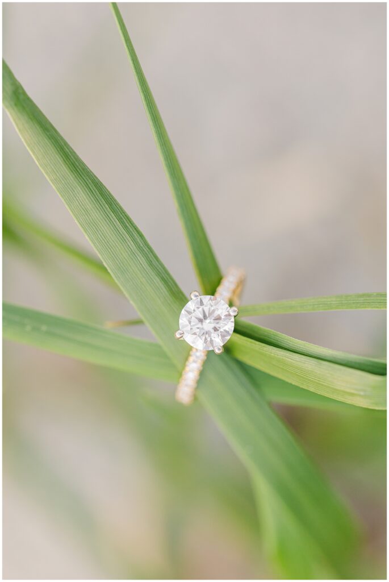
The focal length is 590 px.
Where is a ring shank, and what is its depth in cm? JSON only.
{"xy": [200, 356], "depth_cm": 7.6}
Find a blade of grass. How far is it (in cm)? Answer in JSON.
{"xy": [125, 353], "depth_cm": 7.6}
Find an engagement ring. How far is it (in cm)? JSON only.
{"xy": [208, 328], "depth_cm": 7.1}
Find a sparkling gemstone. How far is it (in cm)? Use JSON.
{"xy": [206, 322], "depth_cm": 7.2}
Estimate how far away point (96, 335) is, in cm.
7.6
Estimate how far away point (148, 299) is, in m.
0.07
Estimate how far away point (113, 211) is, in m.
0.07
